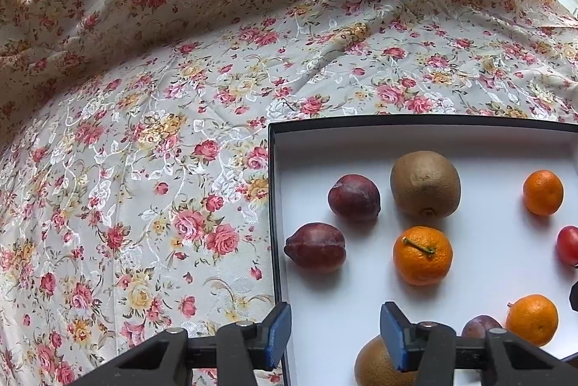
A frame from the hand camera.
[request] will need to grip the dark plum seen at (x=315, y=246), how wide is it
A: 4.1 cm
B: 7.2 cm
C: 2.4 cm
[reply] A
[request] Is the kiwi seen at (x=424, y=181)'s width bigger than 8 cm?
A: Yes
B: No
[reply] B
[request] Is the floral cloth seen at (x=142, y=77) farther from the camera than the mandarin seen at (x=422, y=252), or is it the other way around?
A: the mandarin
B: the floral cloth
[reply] B
